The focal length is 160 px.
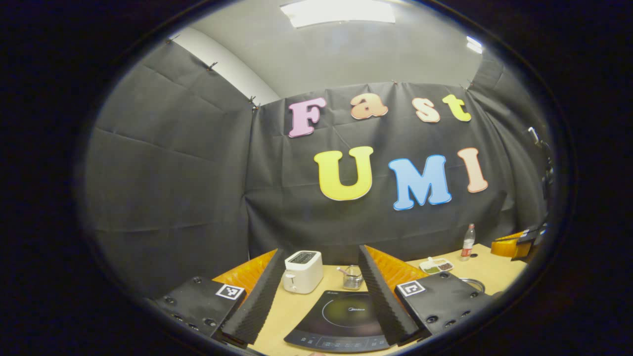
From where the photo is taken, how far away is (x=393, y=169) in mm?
870

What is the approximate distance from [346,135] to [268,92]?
228.0 cm

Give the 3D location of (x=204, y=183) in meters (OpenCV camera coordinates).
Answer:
(-0.640, 0.020, 0.742)

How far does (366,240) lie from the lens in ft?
2.75

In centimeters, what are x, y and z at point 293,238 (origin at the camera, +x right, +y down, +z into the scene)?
(-15.3, 43.3, 96.9)

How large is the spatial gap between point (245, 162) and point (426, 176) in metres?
1.26

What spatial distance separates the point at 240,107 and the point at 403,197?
1473mm

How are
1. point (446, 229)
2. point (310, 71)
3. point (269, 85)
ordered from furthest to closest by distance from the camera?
point (269, 85) → point (310, 71) → point (446, 229)

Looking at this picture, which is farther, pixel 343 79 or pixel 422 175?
pixel 343 79

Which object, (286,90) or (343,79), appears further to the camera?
(286,90)

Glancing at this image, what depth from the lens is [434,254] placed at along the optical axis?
0.67m

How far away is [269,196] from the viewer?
41.33 inches

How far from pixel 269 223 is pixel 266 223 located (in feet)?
0.08

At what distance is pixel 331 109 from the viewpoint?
1099 mm

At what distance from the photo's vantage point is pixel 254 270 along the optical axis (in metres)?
0.10

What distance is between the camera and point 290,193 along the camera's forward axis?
1025 millimetres

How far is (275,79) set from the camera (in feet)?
7.41

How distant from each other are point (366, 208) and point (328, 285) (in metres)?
0.53

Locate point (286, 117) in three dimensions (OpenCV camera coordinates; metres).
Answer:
(-0.245, -0.588, 1.195)

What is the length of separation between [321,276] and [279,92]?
3310 millimetres

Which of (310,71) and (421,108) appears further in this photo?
(310,71)

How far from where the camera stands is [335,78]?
2231mm

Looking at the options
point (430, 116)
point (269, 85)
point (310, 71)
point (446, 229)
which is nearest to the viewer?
point (446, 229)
